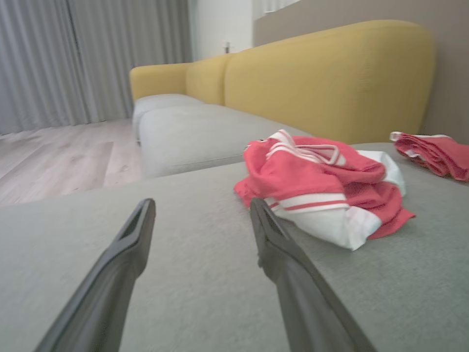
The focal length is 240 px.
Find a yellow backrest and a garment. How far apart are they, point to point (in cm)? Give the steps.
Yellow backrest: pixel (338, 81), depth ≈ 71.8 cm
Garment: pixel (323, 188), depth ≈ 21.8 cm
Gap across the image ≈ 44.8 cm
Depth gap = 71.8 − 21.8 = 50.0 cm
Straight-line distance = √(gap across the image² + depth gap²) = √(44.8² + 50.0²) = 67.1 cm
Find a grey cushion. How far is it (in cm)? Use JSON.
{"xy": [195, 137], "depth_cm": 76.1}
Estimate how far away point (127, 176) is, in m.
1.46
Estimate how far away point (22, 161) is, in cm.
190.1
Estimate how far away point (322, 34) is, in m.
0.81
